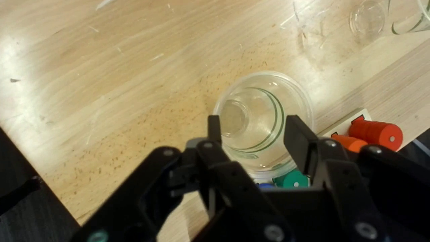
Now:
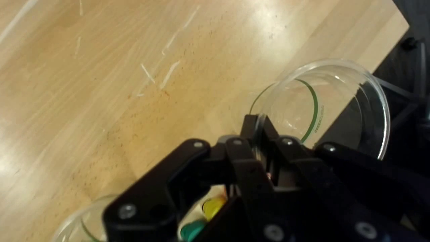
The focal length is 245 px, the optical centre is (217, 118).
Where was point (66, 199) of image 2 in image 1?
[187, 98]
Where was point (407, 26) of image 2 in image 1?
out of view
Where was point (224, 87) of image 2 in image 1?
[353, 49]
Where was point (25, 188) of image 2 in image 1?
[158, 73]
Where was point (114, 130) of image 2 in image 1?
[250, 50]
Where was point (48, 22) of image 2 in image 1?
out of view
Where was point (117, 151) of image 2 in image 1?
[245, 71]
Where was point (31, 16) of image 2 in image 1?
out of view
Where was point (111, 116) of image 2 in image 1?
[252, 37]
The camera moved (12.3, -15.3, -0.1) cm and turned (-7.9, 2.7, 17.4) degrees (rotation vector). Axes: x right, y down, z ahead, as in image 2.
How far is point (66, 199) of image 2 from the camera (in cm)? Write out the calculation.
Match in image 1: (187, 98)
Lens distortion: small
Corrected for the turn = (187, 98) rotated by (7.9, -2.7, -17.4) degrees = (165, 76)
Shift in y = 76 - 199 = -123 px
Pixels from centre = 76 - 118 = -42 px
Depth = (focal length · move down - pixels from centre · move ahead) / shift = (245 · (-15.3) - (-42) · (-0.1)) / (-123) = (-3748.5 - 4.2) / (-123) = -3752.7 / (-123) = 30.5 cm
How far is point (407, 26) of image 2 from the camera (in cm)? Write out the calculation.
Match in image 1: out of view, so can't triangulate
Depth ≈ 39.7 cm
